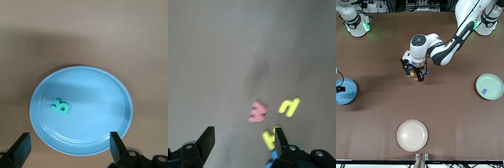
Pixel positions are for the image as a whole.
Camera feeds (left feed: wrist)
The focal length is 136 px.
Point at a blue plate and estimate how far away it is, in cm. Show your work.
Pixel: (106, 104)
Edge pixels: (29, 111), (132, 111)
Size in the image = 132 - 29 = 103 px
Actual size ≈ 19.7 cm
Depth = focal length * actual size / size in the image = 136 * 19.7 / 103 = 26.0 cm
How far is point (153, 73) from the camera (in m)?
0.259
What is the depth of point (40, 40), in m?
0.241
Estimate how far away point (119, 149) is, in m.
0.114
